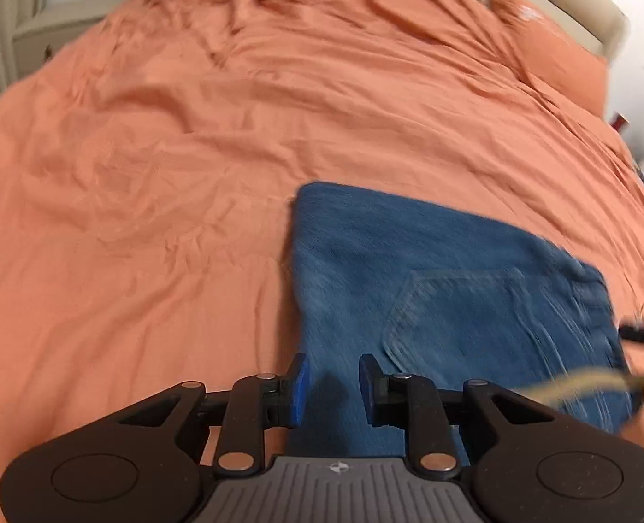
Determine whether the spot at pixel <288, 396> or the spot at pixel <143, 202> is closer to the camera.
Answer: It looks like the spot at pixel <288, 396> is nearer.
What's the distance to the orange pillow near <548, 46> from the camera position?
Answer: 82.4 centimeters from the camera.
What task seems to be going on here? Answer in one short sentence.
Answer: A gripper seems to be folding or picking up a piece of clothing on a bed.
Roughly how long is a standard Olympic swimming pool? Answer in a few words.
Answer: About 50 metres
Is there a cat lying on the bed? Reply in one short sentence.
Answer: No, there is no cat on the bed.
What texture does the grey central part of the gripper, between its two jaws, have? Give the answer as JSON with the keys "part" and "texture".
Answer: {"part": "grey central part of the gripper", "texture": "ridged"}
